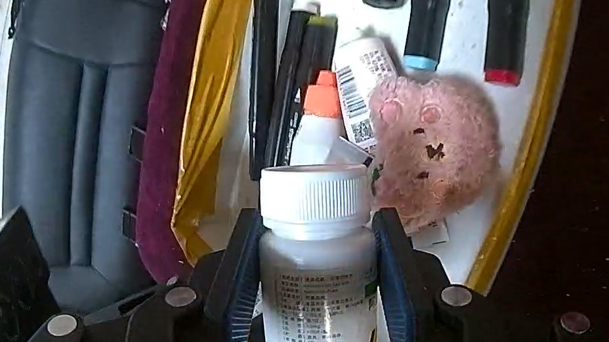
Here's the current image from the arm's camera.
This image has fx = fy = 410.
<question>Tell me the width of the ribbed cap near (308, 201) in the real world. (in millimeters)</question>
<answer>18 millimeters</answer>
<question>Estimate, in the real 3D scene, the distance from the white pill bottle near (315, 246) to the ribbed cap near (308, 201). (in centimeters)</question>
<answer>1.1 centimeters</answer>
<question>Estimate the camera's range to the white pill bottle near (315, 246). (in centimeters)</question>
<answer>9.7 centimeters</answer>
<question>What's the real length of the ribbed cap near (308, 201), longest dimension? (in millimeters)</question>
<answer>29 millimeters</answer>
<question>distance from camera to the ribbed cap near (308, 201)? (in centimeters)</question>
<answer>9.8 centimeters</answer>
